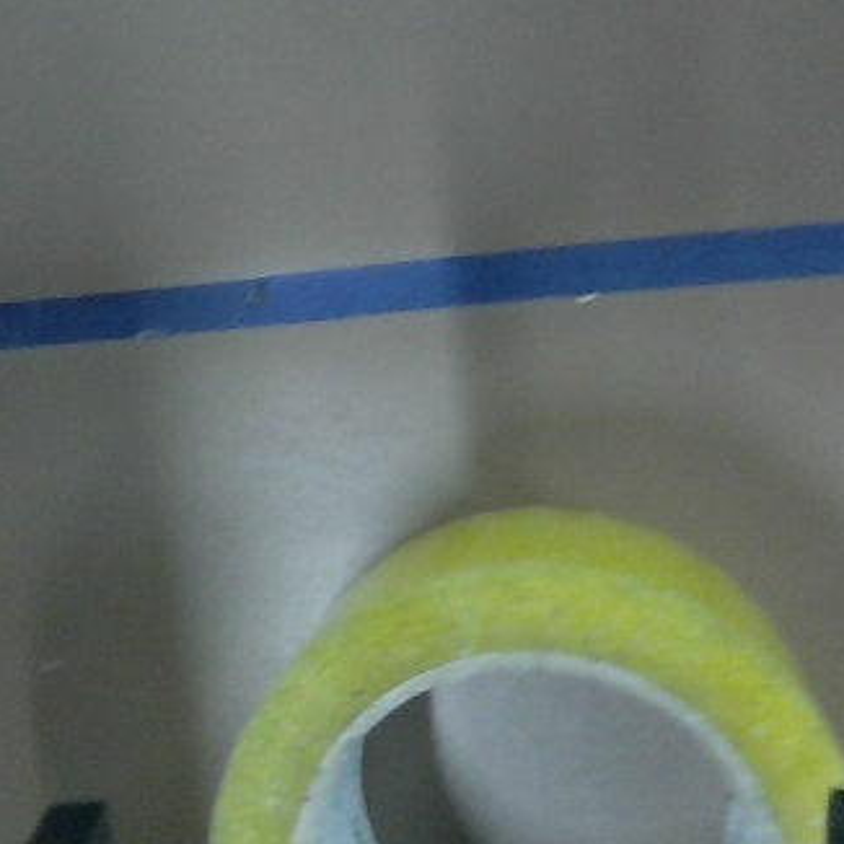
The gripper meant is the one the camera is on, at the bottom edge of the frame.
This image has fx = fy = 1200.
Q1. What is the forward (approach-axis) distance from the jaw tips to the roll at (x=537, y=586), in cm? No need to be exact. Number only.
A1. 3

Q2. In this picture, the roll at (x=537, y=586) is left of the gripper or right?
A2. right

